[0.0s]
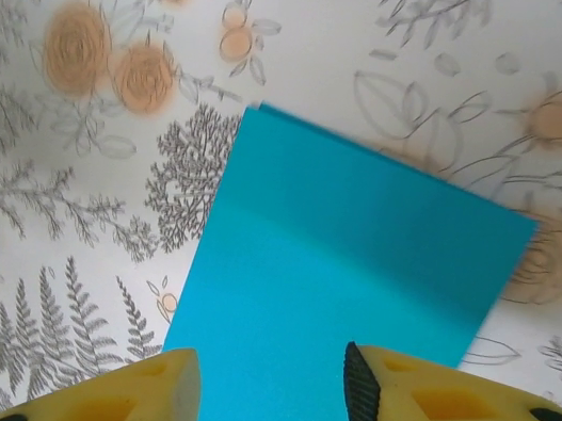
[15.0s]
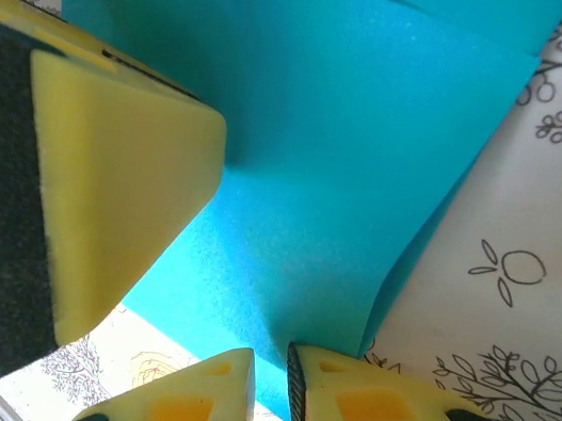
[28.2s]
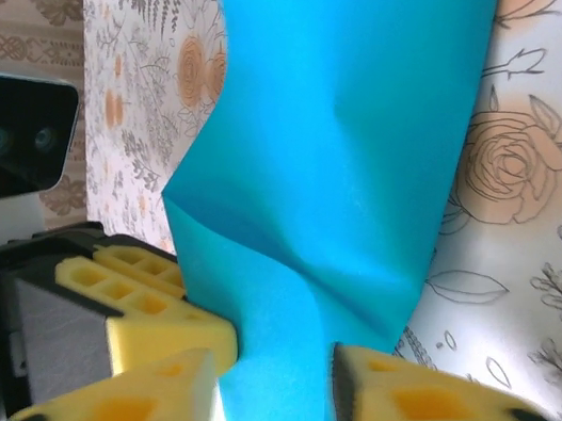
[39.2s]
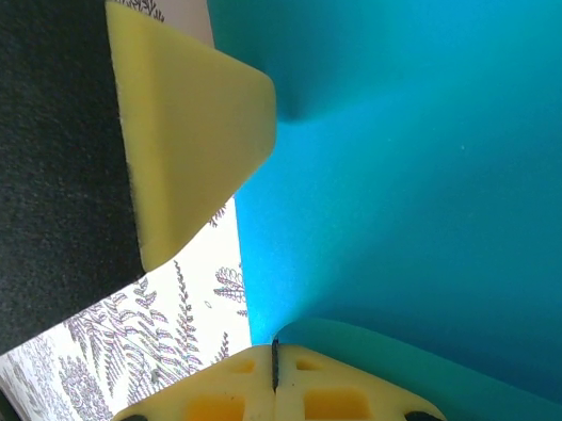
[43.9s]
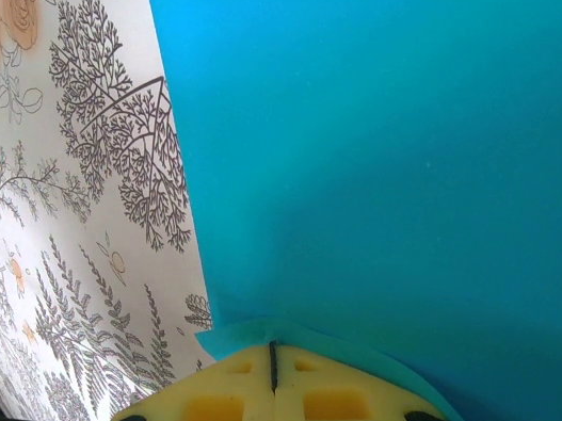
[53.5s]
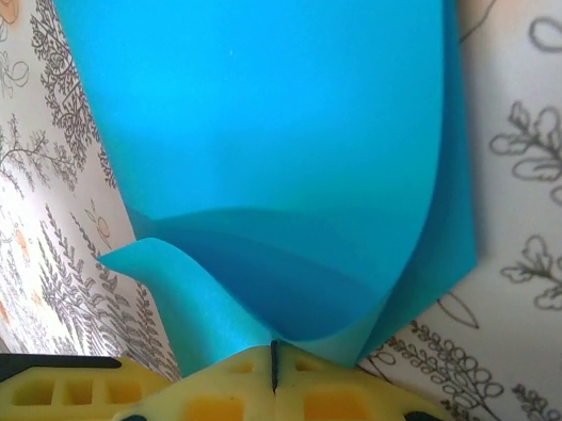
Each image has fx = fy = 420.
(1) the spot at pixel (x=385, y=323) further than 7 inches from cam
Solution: No.
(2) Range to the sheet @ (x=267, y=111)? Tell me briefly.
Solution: Somewhere near 2.9 inches.
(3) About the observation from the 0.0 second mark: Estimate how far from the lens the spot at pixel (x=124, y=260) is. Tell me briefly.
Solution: 6.9 inches from the camera.
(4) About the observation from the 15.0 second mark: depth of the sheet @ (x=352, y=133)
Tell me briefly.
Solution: I'd estimate 2.7 inches.
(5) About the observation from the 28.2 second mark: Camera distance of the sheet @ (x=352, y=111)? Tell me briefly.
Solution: 3.9 inches.
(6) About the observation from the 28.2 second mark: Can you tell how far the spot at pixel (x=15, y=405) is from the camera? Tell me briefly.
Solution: That's 5.5 inches.
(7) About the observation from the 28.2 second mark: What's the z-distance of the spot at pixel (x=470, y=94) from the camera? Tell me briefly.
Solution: Its depth is about 3.8 inches.
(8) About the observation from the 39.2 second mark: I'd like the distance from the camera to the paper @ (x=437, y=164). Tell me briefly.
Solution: Estimated at 2.8 inches.
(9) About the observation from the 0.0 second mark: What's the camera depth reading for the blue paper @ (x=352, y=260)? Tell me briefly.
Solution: I'd say 5.3 inches.
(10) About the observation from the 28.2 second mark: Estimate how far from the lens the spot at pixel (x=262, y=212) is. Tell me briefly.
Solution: 4.7 inches, roughly.
